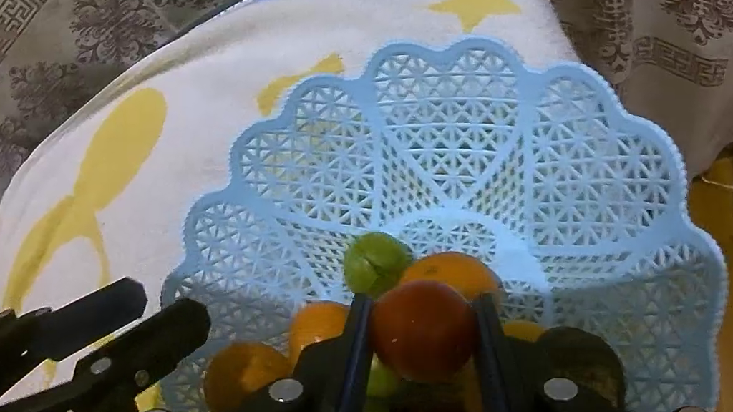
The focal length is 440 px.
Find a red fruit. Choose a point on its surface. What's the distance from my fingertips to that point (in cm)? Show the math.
Where the fingertips would meet: at (422, 319), depth ≈ 12.9 cm
Red fruit: at (425, 334), depth ≈ 10.4 cm
Ahead = object depth − fingertip depth = 10.4 − 12.9 = -2.5 cm
Right of the fingertips ≈ 0.1 cm
Down from the fingertips ≈ -0.3 cm
Total distance = √(ahead² + right² + down²) = √((-2.5)² + 0.1² + (-0.3)²) = 2.5 cm
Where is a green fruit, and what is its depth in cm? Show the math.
Pixel: (378, 260)
Edges: (354, 292), (392, 237)
Span in the image = √((392 − 354)² + (292 − 237)²) = 67 px
True span ≈ 2.8 cm
Distance from the camera = focal length × true span / span in the image = 440 × 2.8 / 67 = 18.4 cm
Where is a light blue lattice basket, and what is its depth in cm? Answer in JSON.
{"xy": [465, 150], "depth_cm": 19.5}
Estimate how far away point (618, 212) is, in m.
0.15
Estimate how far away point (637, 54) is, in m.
0.47
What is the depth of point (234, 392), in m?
0.14
